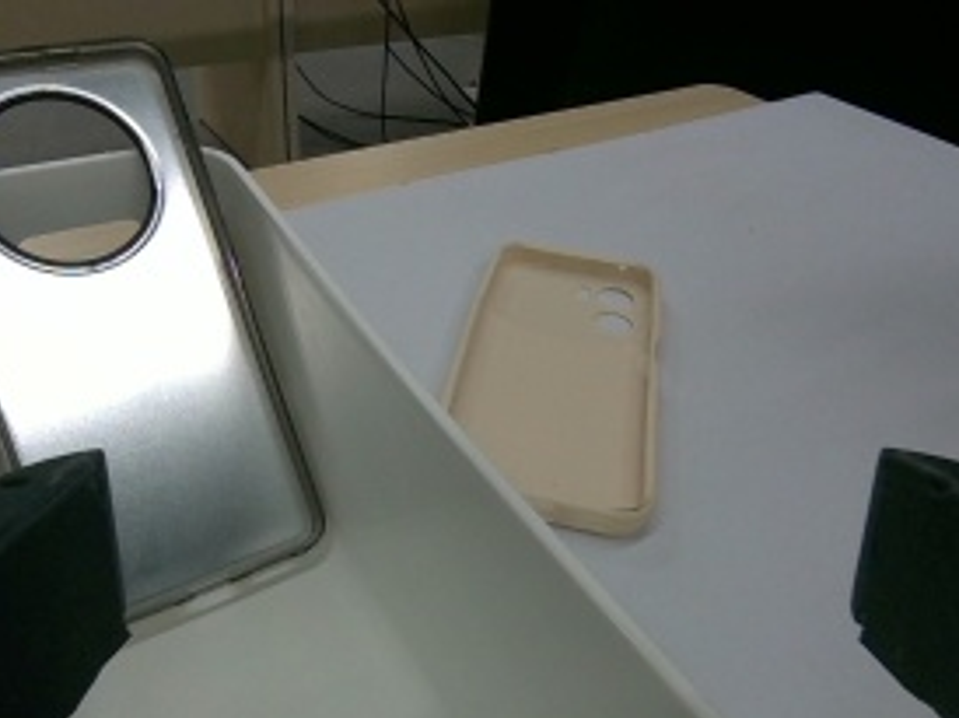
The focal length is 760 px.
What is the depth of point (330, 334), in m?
0.19
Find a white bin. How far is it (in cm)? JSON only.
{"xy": [418, 691], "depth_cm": 20.9}
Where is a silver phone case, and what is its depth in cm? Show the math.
Position in the image: (113, 348)
Edge pixels: (13, 54), (195, 591)
Apparent span = sqrt((195 - 13)^2 + (591 - 54)^2) = 567 px
Physical span: about 16.6 cm
Depth = focal length * physical span / apparent span = 760 * 16.6 / 567 = 22.3 cm
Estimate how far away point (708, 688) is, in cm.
22.2
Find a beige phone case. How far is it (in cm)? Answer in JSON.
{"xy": [554, 387], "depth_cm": 31.9}
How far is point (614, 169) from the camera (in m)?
0.48
